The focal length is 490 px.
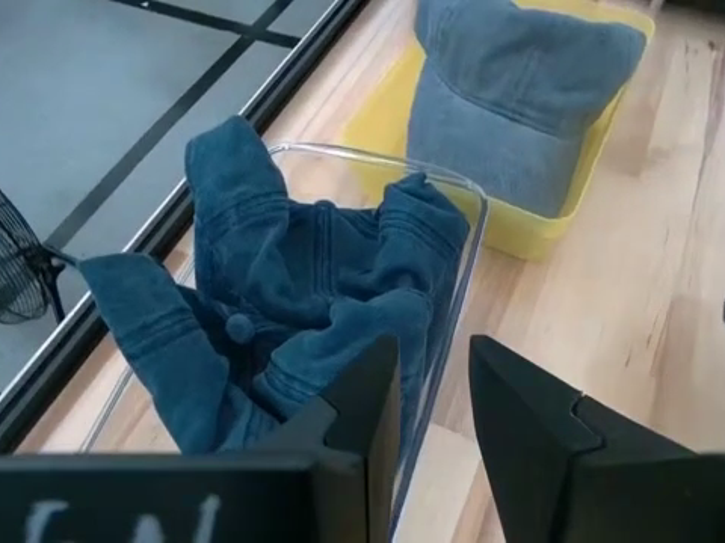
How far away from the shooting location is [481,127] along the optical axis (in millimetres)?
382

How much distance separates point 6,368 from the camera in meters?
1.38

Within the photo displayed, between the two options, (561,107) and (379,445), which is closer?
(379,445)

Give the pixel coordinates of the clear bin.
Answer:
[470, 276]

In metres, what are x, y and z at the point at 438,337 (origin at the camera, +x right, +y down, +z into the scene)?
(0.041, 0.036, 0.263)

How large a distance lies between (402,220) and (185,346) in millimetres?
136

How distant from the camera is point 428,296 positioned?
25.7 cm

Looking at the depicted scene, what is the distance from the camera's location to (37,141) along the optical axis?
204.1cm

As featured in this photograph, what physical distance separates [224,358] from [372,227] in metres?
0.13

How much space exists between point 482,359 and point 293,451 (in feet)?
0.15

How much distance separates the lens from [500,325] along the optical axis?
0.36 m

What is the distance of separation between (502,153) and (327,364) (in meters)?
0.24

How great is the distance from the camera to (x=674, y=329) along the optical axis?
34.5 cm

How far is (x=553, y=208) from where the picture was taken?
14.79 inches

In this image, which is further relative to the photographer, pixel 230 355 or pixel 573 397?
pixel 230 355

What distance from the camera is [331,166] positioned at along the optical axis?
0.46 metres

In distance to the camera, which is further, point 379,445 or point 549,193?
point 549,193

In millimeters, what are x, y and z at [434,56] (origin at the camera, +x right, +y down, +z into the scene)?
(57, -171, 386)
